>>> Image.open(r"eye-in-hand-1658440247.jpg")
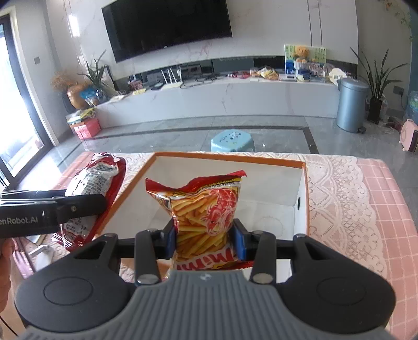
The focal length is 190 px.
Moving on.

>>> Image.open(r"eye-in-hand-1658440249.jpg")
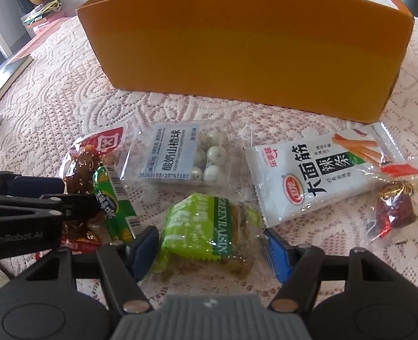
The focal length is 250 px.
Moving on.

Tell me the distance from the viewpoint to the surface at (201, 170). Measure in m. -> Roughly 0.19 metres.
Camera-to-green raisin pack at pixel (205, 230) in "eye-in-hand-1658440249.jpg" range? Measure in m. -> Roughly 0.12 metres.
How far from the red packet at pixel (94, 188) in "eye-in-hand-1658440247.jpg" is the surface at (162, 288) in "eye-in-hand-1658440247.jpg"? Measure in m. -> Roughly 0.14 metres.
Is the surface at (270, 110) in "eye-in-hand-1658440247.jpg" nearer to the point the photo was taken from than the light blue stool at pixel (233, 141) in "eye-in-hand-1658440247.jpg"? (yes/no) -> No.
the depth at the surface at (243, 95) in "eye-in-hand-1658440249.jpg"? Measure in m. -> Roughly 0.23 metres.
